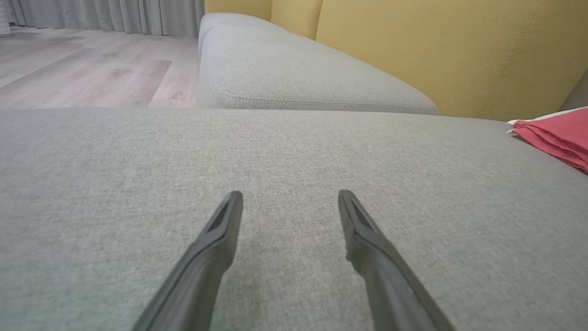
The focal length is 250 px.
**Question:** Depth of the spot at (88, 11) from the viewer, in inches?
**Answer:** Around 102.7 inches

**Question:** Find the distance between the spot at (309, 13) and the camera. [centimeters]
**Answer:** Around 147.7 centimeters

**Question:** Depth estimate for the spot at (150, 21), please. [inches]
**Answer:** Around 111.8 inches

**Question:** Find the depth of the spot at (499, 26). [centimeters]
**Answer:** Around 52.6 centimeters

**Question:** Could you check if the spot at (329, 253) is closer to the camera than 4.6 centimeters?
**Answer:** Nope

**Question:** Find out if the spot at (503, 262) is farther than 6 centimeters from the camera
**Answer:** Yep

